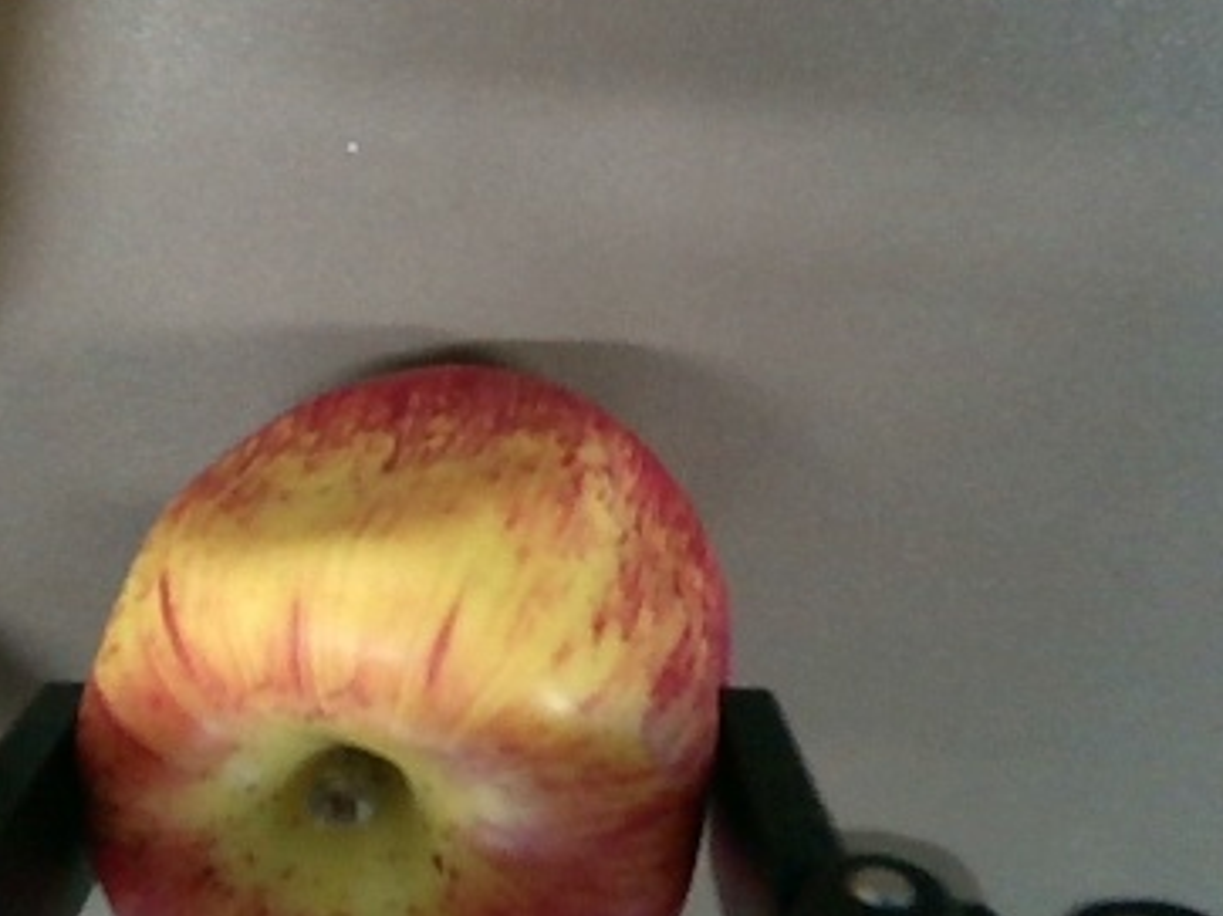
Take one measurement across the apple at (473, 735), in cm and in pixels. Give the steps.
Actual size ≈ 6.3 cm
Opposite edges: (94, 672), (707, 775)
Size in pixels = √((707 − 94)² + (775 − 672)²) = 622 px
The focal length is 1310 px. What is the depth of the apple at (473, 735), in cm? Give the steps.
Depth = focal length × actual size ÷ size in pixels = 1310 × 6.3 ÷ 622 = 13.3 cm
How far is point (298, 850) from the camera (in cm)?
13.5
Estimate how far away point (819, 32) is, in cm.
16.2
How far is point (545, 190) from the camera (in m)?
0.169
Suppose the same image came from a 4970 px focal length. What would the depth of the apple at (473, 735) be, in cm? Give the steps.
Depth = focal length × actual size ÷ size in pixels = 4970 × 6.3 ÷ 622 = 50.3 cm
